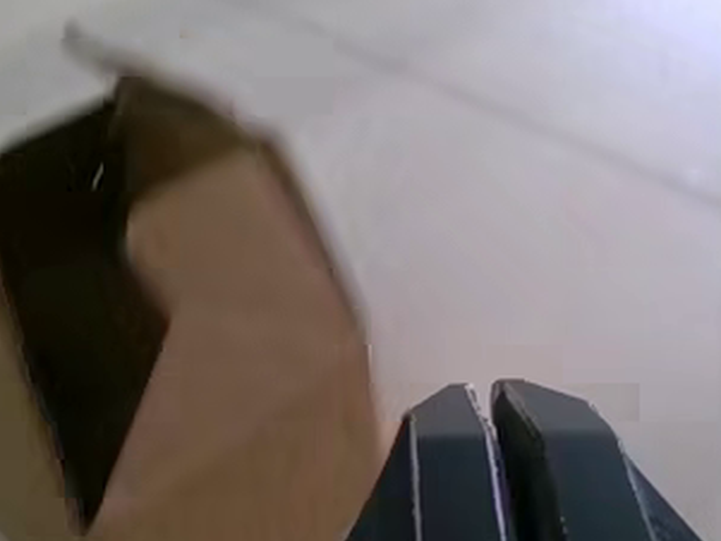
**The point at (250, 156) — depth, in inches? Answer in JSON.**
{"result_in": 6.8}

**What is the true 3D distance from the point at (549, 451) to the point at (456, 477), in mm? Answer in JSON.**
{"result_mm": 8}

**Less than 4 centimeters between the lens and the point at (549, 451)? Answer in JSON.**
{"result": false}

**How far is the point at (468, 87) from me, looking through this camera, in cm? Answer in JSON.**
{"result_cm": 36.5}

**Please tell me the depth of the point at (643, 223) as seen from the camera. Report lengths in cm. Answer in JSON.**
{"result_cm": 28.1}

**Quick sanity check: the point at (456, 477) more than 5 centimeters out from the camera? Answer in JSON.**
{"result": true}

